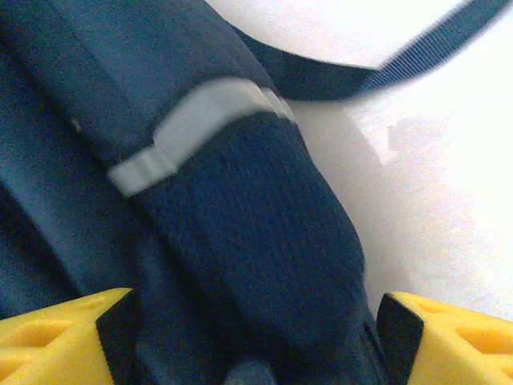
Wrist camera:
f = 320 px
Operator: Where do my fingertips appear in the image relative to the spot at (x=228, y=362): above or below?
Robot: In the image, the fingertips are above the spot at (x=228, y=362).
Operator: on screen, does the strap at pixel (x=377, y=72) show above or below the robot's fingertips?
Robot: In the picture, the strap at pixel (x=377, y=72) is above the robot's fingertips.
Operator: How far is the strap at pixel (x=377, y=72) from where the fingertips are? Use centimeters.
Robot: It measures 12.5 cm.
